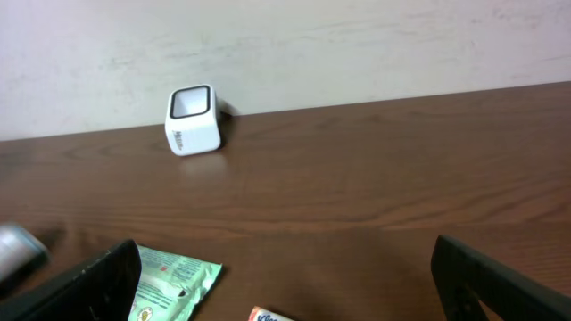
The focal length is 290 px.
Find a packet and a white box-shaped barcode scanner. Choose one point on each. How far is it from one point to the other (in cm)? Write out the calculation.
Packet: pixel (177, 279), depth ≈ 25.8 cm
White box-shaped barcode scanner: pixel (191, 123), depth ≈ 47.2 cm
Offset across the image ≈ 17.5 cm
Depth offset = 47.2 − 25.8 = 21.4 cm
Total distance = √(offset across the image² + depth offset²) = √(17.5² + 21.4²) = 27.6 cm
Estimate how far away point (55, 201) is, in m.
0.448
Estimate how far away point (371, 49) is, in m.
0.528
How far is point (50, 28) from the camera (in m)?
0.563
